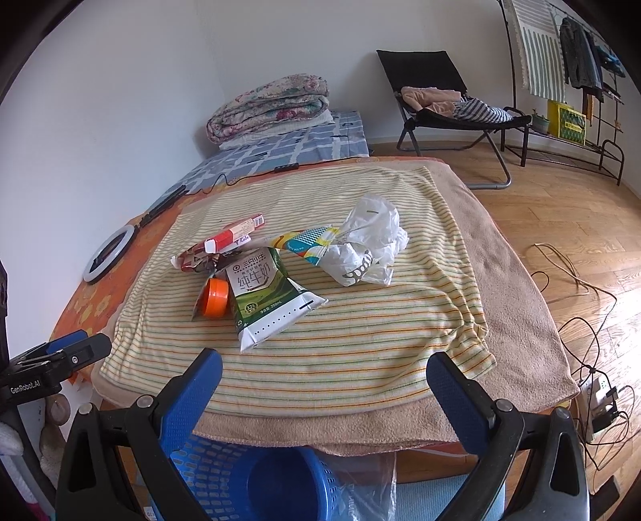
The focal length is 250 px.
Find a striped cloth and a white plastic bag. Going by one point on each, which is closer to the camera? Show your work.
Striped cloth: pixel (359, 353), depth ≈ 22.1 cm
White plastic bag: pixel (370, 237), depth ≈ 25.7 cm
Comparison: 22.1 < 25.7
Closer to the camera: striped cloth
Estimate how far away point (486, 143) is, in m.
1.406
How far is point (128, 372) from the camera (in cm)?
24.4
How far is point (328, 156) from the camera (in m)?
0.702
